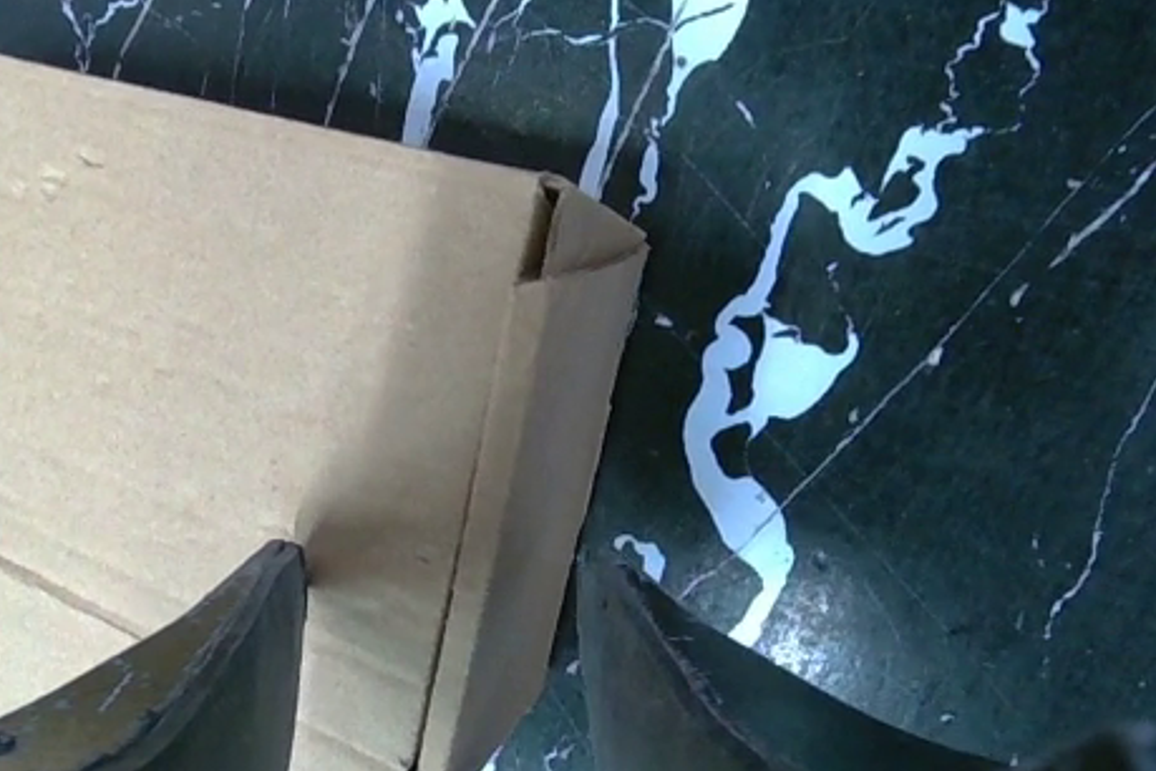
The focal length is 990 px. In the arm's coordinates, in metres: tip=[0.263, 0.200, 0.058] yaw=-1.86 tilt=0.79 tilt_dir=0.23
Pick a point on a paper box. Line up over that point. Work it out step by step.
Paper box: pixel (96, 338)
Where the gripper would land: (444, 572)
Gap right in the image ≈ -0.058 m
Gap up in the image ≈ 0.034 m
Image right, in the arm's axes = (cos(yaw), sin(yaw)) = (cos(-1.86), sin(-1.86)) = (-0.285, -0.958)
Image up, in the arm's axes = (-sin(yaw), cos(yaw)) = (0.958, -0.285)
Move = gap right · image right + gap up · image up = -0.058 · (-0.285, -0.958) + 0.034 · (0.958, -0.285) = (0.049, 0.046) m
Goal = tip + move = (0.263, 0.200) + (0.049, 0.046) = (0.312, 0.246) m
Distance to move = √(0.049² + 0.046²) = 0.067 m
Lined up already (within 0.02 m)? 0.067 ≥ 0.02, so no
